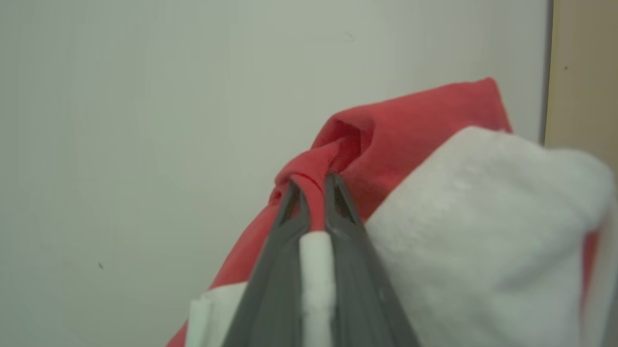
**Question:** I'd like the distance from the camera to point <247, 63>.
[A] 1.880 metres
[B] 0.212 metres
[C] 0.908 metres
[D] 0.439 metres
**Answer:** D

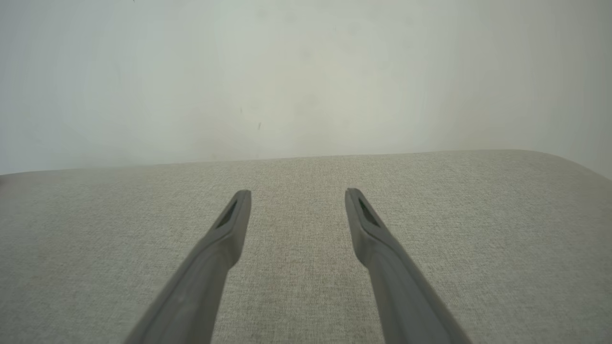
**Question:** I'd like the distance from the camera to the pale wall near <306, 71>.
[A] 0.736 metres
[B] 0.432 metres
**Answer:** B

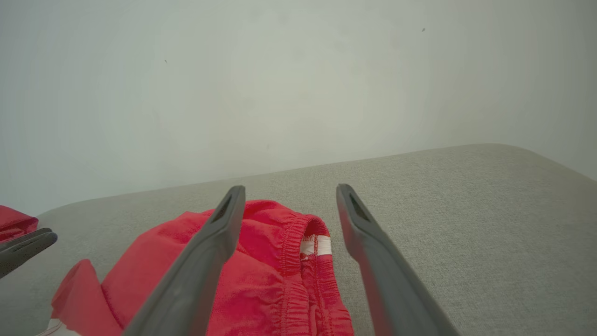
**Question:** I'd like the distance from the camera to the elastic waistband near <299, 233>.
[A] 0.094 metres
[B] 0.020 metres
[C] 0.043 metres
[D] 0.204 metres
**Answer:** D

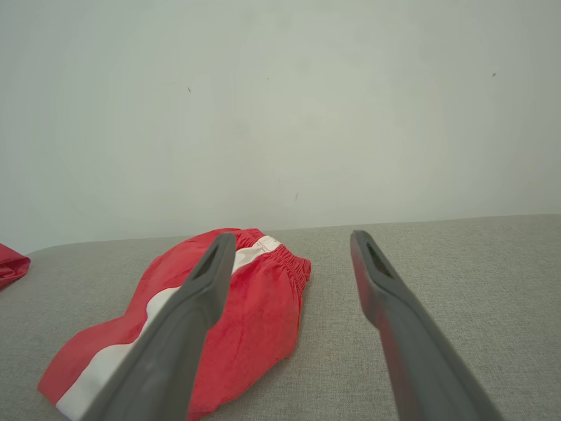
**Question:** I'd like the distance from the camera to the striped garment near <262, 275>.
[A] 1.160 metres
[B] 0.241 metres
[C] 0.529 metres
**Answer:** B

